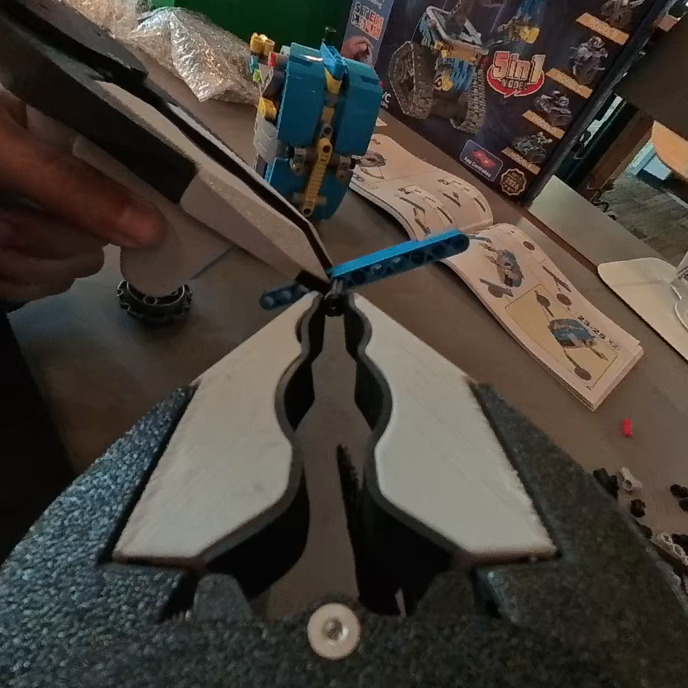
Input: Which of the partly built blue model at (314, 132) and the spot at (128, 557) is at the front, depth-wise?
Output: The spot at (128, 557).
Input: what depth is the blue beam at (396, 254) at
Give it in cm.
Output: Approx. 17.4 cm.
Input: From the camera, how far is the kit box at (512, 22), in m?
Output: Approx. 0.452 m.
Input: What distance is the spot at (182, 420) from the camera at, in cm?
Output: Approx. 8.5 cm.
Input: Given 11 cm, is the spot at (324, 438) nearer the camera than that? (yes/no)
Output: No.
